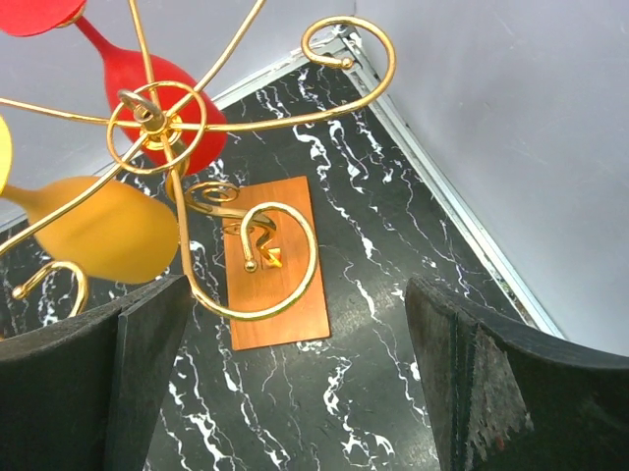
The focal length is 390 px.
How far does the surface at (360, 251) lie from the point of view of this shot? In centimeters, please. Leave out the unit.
50.1

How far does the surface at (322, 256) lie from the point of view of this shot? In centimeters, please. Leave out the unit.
50.6

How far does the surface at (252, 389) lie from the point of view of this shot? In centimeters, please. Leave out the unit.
47.0

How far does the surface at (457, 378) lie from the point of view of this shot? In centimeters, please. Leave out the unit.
9.6

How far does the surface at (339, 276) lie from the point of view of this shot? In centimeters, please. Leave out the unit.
49.6

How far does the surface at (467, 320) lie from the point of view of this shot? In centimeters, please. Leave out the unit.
9.4

